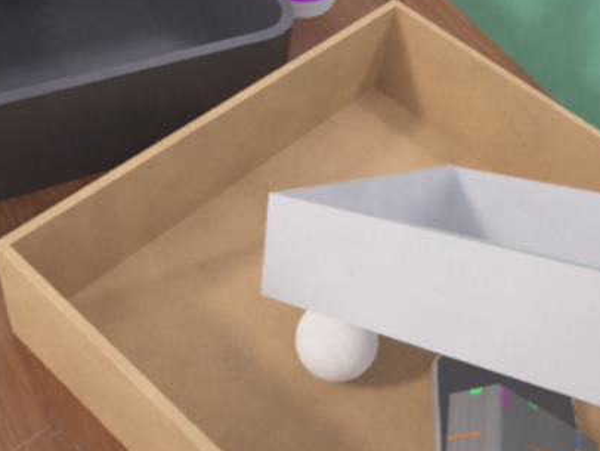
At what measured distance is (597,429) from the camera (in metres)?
0.445

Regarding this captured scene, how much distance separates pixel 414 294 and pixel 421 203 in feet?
0.490

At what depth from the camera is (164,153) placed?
1.425 feet

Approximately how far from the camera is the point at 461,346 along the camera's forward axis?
31.9 centimetres

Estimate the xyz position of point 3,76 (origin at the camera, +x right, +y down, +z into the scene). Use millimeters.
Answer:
(-194, -98, 549)

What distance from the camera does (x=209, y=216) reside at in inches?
19.67

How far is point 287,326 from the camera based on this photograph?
46.0 centimetres

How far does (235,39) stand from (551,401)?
27.2 centimetres

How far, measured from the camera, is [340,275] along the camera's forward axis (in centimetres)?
34.9

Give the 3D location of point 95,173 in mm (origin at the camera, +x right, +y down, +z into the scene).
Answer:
(-124, -32, 512)

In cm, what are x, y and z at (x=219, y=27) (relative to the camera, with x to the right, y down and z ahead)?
(-5.9, -14.6, 61.0)

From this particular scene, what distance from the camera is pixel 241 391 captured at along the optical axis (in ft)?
1.420

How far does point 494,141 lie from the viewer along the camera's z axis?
541 millimetres

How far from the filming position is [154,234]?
48.0 centimetres
